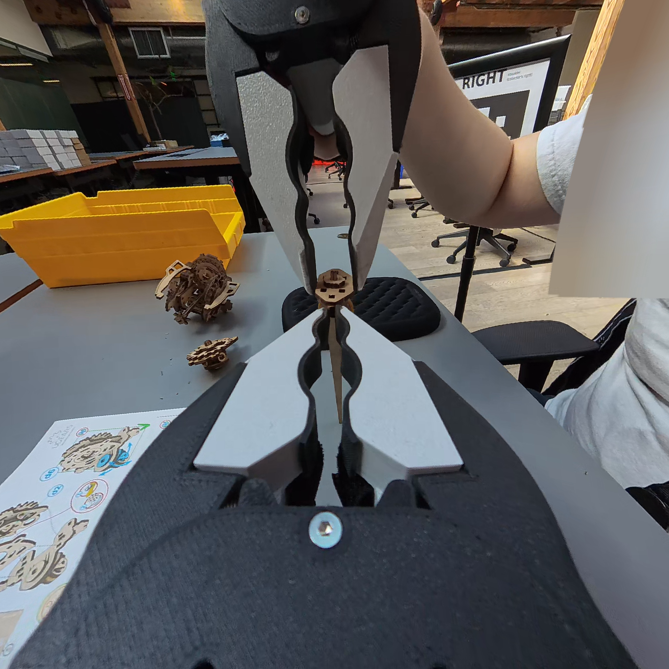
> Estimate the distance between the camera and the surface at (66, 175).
About 237.3 centimeters.
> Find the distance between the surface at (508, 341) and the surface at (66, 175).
Roughly 346.3 centimeters.
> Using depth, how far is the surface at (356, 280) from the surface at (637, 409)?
approx 31.6 centimeters
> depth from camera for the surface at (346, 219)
The surface at (346, 219) sits about 341.6 centimeters away.
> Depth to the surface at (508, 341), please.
Depth: 48.6 centimeters.
